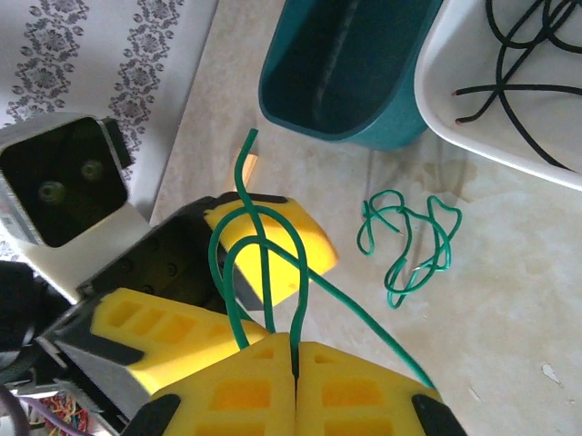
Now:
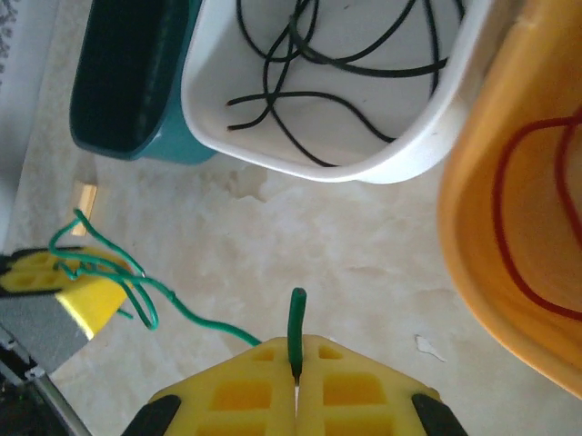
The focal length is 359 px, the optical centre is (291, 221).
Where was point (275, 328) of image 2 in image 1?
[466, 336]
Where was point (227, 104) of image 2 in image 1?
[455, 94]
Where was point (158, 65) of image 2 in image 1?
[343, 41]
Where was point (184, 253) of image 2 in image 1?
[356, 238]
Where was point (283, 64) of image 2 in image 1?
[522, 50]
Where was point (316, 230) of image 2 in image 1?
[541, 244]
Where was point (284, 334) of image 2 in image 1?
[478, 346]
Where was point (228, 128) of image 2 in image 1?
[457, 120]
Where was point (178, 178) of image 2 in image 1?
[356, 161]
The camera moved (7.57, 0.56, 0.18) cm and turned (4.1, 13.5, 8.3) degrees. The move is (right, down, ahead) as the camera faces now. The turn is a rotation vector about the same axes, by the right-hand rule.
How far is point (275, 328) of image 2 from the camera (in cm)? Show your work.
Same point in image 1: (466, 336)
Lens distortion: small
With the camera's turn undone = (466, 336) rotated by (-4.1, -13.5, -8.3) degrees = (388, 335)
Disparity in x = 388 - 275 = 113 px
Pixels from centre = 388 - 291 = 97 px
Depth = (focal length * move right - pixels from centre * move ahead) / disparity = (359 * 7.57 - 97 * 0.18) / 113 = (2717.63 - 17.46) / 113 = 2700.17 / 113 = 23.9 cm
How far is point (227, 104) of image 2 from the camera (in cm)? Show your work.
Same point in image 1: (455, 94)
Lens distortion: small
With the camera's turn undone = (455, 94) rotated by (-4.1, -13.5, -8.3) degrees = (343, 115)
Disparity in x = 343 - 227 = 116 px
Pixels from centre = 343 - 291 = 52 px
Depth = (focal length * move right - pixels from centre * move ahead) / disparity = (359 * 7.57 - 52 * 0.18) / 116 = (2717.63 - 9.36) / 116 = 2708.27 / 116 = 23.3 cm
